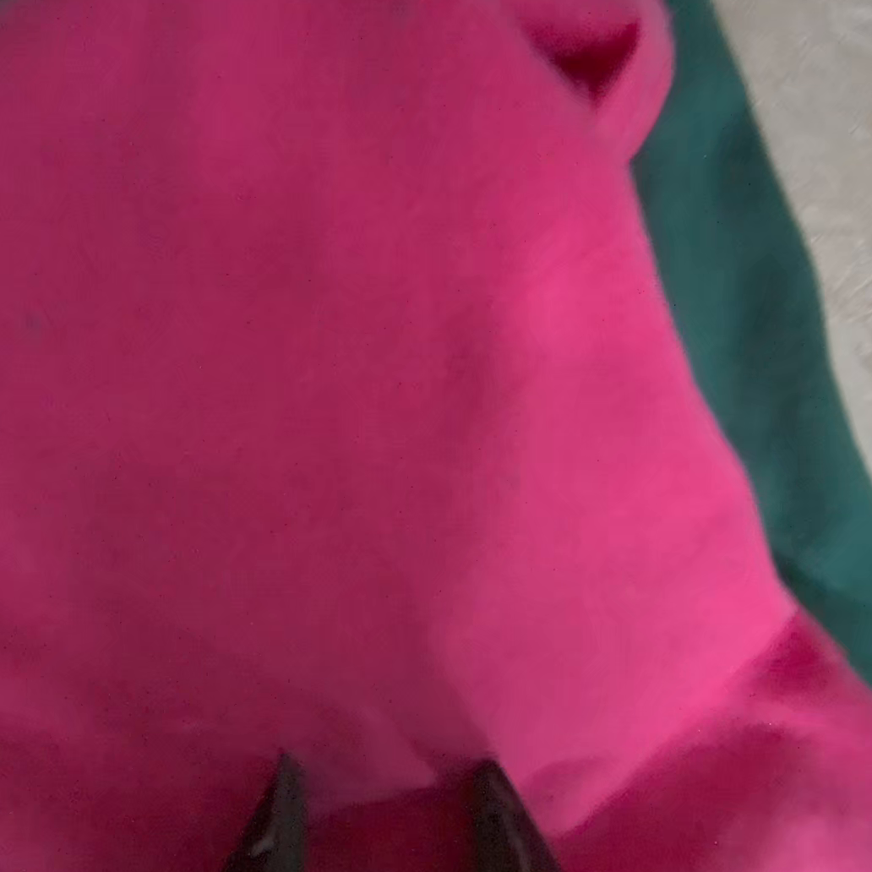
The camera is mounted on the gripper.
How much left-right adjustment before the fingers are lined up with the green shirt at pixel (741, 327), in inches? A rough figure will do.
right by 3 in
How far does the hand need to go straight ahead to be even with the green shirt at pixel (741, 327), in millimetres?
around 54 mm
